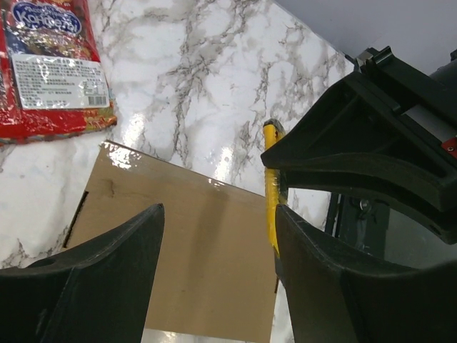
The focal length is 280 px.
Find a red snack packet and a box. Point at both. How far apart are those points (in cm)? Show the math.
Red snack packet: pixel (54, 92), depth ≈ 33.7 cm
Box: pixel (215, 281), depth ≈ 33.5 cm
Offset across the image ≈ 30.1 cm
Depth offset = 33.7 - 33.5 = 0.2 cm
Distance = sqrt(offset across the image^2 + depth offset^2) = sqrt(30.1^2 + 0.2^2) = 30.1 cm
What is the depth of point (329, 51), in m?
0.638
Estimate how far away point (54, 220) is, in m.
0.330
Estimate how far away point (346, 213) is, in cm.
54.4
